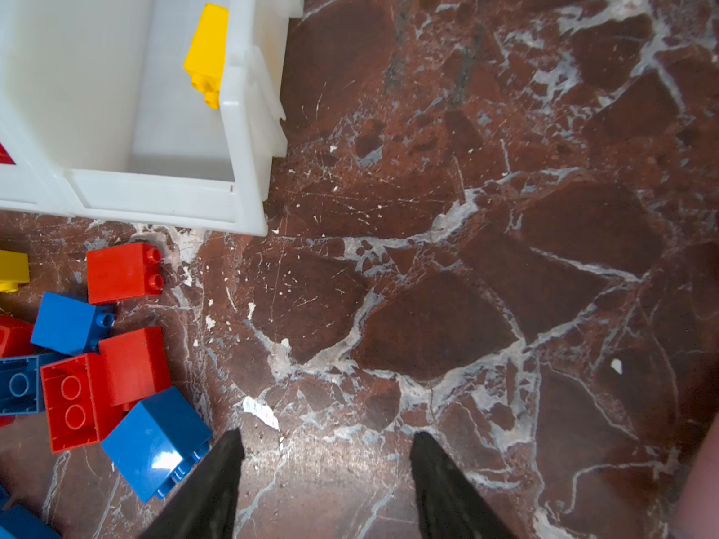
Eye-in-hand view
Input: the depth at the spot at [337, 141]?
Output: Approximately 0.196 metres
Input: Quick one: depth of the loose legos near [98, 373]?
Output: Approximately 0.164 metres
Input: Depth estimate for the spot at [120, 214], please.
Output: Approximately 0.157 metres
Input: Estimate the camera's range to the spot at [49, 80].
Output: Approximately 0.134 metres
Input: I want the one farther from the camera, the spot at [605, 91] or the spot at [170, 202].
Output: The spot at [605, 91]
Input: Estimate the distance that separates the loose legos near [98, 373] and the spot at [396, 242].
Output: Approximately 0.194 metres
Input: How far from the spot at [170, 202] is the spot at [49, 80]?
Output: Approximately 0.078 metres
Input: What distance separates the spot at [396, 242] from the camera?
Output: Approximately 0.190 metres
